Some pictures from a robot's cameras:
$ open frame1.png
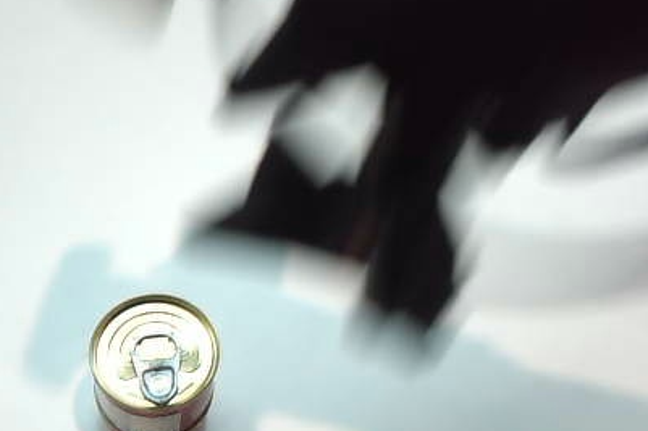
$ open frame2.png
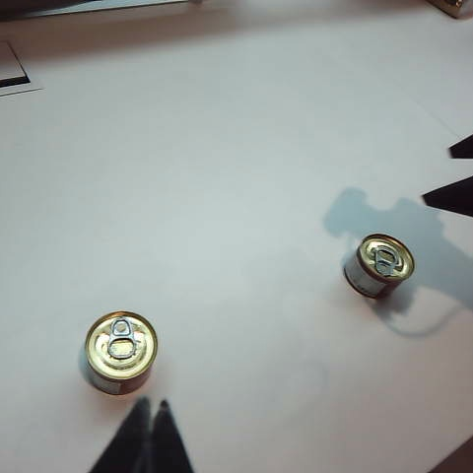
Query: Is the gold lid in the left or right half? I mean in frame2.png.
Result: left
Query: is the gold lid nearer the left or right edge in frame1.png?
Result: left
